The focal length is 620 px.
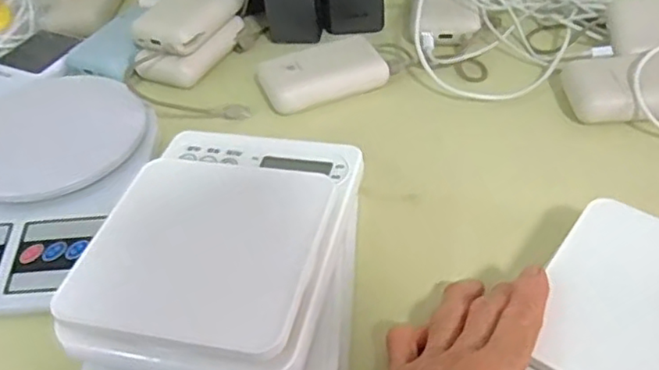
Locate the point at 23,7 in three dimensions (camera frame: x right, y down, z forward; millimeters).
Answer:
(-310, -180, 638)

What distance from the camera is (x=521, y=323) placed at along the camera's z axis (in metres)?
0.304

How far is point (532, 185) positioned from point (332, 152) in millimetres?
151

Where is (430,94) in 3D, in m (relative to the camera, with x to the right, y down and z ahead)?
(0.086, -0.076, 0.528)

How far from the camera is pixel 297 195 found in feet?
1.185

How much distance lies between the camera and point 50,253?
1.357 feet

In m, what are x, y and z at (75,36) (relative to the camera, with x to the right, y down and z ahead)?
(-0.260, -0.152, 0.643)

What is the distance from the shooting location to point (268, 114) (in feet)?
1.718

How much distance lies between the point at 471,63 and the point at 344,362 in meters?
0.318

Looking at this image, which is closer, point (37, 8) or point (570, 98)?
point (570, 98)

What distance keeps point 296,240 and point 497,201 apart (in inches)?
6.82

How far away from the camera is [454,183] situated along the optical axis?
17.98 inches

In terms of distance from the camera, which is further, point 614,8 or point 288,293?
point 614,8

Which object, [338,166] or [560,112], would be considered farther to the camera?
[560,112]

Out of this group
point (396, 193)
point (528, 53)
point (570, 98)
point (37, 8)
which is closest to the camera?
point (396, 193)

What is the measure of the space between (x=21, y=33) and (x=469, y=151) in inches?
18.11

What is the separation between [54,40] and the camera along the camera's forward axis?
63.3 centimetres

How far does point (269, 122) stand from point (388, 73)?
0.363ft

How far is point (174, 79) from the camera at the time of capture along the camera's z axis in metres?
0.560

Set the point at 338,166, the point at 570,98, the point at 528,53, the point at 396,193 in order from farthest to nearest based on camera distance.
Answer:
the point at 528,53 → the point at 570,98 → the point at 396,193 → the point at 338,166

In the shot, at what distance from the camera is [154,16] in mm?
559

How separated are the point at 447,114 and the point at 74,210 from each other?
293mm

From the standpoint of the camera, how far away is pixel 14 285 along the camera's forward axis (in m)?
0.401
